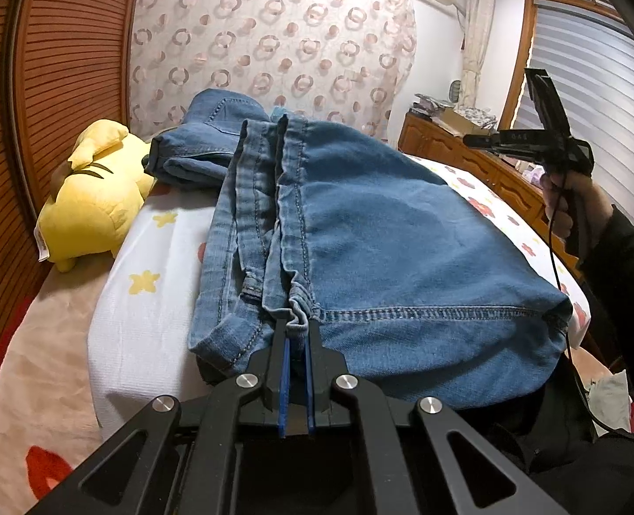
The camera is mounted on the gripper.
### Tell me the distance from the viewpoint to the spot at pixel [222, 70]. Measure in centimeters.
150.0 centimeters

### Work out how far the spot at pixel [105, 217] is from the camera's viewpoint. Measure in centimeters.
34.7 centimeters

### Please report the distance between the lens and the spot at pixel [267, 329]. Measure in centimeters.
11.6 centimeters

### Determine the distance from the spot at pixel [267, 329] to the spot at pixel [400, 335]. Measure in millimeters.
68 millimeters

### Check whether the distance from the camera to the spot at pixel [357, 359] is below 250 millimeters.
yes

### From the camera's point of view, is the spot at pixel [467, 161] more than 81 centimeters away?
yes

